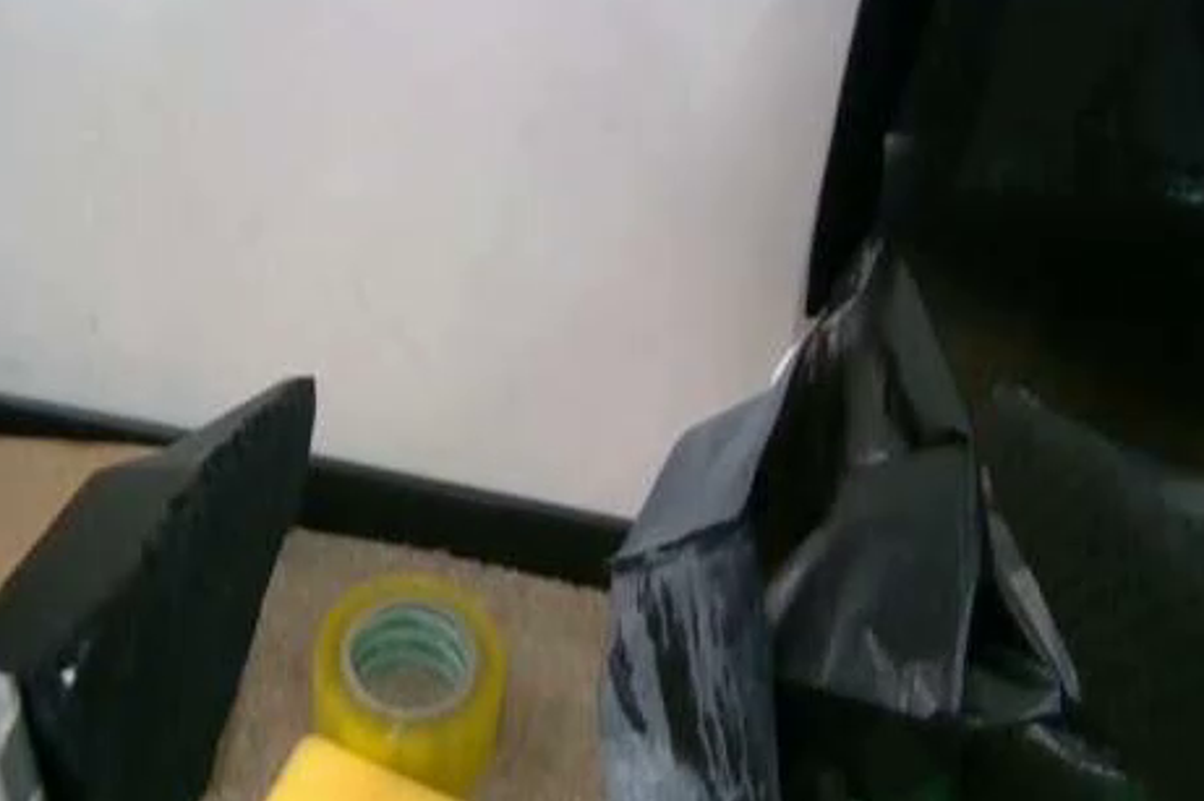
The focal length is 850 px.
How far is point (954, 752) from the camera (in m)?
0.232
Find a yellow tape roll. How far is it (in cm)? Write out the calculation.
Pixel: (408, 653)
Edge pixels: (319, 631), (500, 712)
Apparent size = √((500 − 319)² + (712 − 631)²) = 198 px
Actual size ≈ 12.3 cm
Depth = focal length × actual size ÷ apparent size = 850 × 12.3 ÷ 198 = 52.8 cm
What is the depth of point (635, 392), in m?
0.626
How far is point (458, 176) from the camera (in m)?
0.571
